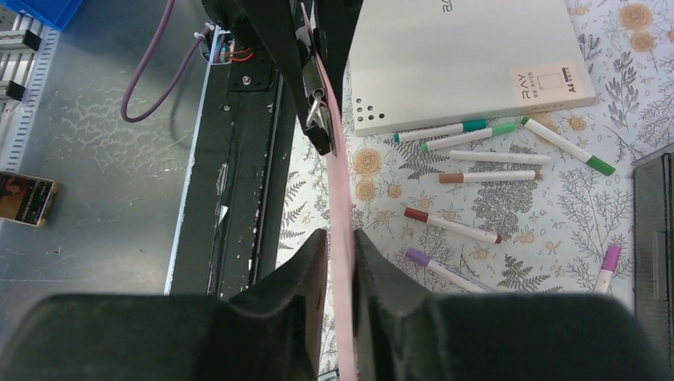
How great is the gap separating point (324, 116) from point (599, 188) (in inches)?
16.95

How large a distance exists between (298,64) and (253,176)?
37.7 centimetres

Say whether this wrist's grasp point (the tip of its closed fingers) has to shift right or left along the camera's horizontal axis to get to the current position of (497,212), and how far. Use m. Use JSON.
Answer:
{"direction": "right", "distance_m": 0.201}

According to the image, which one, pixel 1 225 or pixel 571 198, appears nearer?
pixel 571 198

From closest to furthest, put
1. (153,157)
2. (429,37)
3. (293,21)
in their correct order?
(293,21) < (429,37) < (153,157)

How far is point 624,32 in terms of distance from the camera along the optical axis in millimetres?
458

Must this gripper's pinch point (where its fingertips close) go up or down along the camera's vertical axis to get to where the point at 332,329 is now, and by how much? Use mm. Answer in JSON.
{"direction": "down", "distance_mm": 156}

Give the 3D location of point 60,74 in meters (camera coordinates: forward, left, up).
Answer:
(0.637, 0.526, 0.226)

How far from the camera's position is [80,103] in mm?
611

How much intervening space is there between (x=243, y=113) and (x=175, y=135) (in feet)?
0.399

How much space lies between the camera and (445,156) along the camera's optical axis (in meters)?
0.466

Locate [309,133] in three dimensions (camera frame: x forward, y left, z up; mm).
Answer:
(141, 13, 25)

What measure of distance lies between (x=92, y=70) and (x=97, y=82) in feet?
0.101

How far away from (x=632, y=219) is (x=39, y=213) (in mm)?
857

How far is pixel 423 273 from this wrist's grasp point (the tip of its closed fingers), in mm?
318

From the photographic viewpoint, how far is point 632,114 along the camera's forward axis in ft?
1.419

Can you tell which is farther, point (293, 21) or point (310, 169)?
point (310, 169)

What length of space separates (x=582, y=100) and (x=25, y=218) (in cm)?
85.0

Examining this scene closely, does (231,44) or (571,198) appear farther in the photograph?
(231,44)

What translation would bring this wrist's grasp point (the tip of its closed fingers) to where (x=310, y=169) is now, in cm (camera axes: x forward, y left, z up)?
(35.0, 4.2, 5.4)

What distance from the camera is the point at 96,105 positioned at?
60.2cm

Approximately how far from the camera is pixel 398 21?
523 mm

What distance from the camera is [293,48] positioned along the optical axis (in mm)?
147

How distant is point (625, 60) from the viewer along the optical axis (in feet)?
1.474

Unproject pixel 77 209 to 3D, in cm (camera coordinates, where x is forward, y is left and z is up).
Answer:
(55.7, 43.1, -2.4)

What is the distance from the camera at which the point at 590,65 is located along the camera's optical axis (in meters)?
0.457

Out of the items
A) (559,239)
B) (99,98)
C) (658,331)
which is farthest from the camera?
(99,98)
